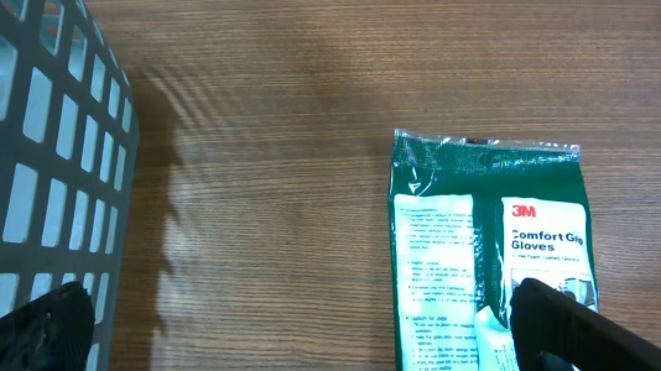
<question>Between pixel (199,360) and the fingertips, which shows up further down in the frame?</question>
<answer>pixel (199,360)</answer>
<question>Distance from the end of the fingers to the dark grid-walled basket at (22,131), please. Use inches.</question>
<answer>4.7 in</answer>
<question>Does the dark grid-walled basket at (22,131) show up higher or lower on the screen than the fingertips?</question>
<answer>higher</answer>
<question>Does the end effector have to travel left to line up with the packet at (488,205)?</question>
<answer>no</answer>
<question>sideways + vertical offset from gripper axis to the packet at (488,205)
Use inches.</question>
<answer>right 4.9 in, then down 2.9 in</answer>
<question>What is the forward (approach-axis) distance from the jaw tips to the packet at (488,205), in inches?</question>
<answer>6.2 in</answer>
